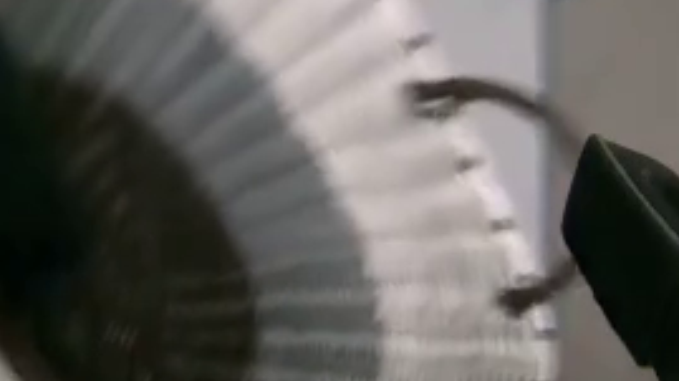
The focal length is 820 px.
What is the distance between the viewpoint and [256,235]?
2.223 feet

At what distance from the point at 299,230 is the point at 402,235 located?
107 mm

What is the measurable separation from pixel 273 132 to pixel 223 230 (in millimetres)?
134

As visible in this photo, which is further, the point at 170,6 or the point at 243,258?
the point at 243,258

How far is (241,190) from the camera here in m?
0.659

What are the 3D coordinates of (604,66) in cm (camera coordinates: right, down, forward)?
(37.0, -17.7, 122.9)

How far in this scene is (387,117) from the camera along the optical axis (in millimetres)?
521

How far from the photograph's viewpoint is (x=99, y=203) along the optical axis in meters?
0.712

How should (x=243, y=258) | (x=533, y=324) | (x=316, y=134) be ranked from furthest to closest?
(x=243, y=258) → (x=316, y=134) → (x=533, y=324)

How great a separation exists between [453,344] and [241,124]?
0.727 feet

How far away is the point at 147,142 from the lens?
2.233 ft

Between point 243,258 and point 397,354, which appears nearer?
point 397,354

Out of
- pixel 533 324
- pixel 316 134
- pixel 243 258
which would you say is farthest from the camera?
pixel 243 258

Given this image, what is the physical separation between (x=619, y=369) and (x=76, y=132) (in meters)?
0.782

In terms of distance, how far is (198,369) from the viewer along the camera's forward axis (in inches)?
28.83

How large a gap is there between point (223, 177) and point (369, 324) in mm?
168

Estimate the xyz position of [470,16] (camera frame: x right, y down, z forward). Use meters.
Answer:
(0.177, -0.242, 1.171)

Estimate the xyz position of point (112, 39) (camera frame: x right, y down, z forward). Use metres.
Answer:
(-0.176, -0.118, 0.613)

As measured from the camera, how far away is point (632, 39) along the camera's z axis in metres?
1.209

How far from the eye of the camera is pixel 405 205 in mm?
550

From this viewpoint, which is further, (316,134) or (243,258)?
(243,258)

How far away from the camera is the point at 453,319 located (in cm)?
54.4

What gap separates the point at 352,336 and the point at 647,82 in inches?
28.93
